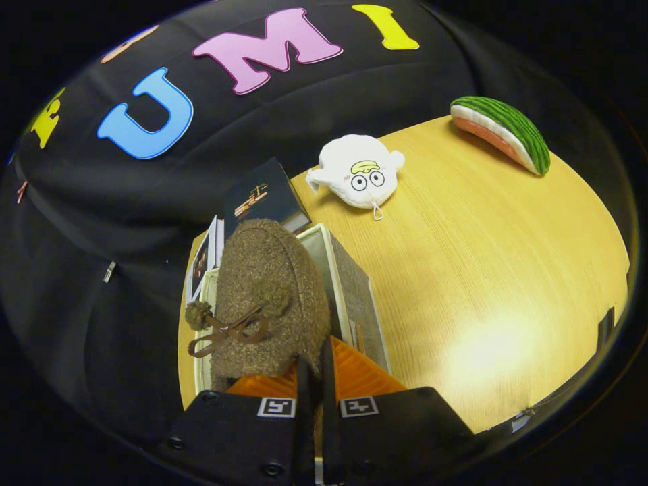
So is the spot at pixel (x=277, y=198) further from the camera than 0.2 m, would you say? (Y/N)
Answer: Y
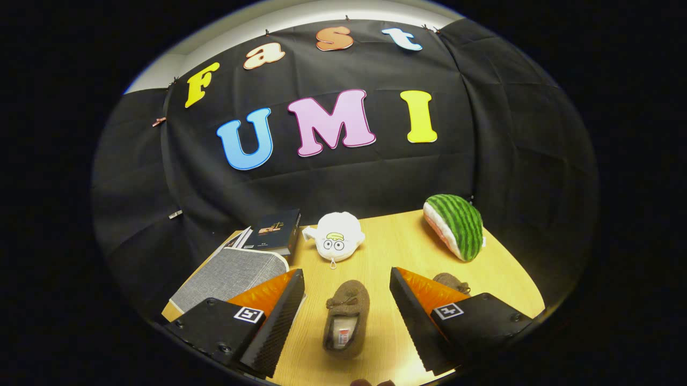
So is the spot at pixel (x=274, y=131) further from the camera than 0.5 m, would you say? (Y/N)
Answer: Y
